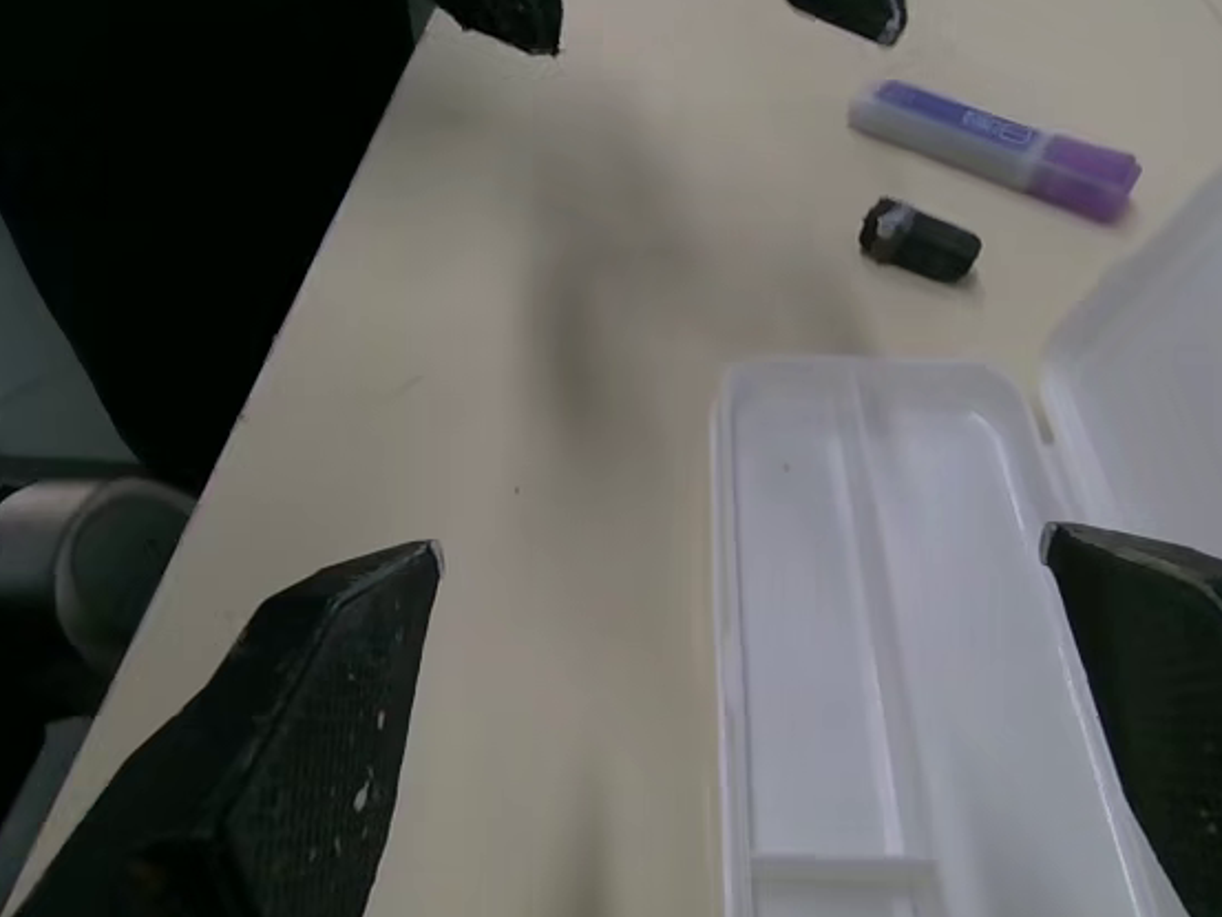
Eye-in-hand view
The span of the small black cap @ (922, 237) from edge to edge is 2 centimetres.
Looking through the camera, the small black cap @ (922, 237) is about 29 centimetres away.
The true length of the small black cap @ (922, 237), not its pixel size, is 4 centimetres.
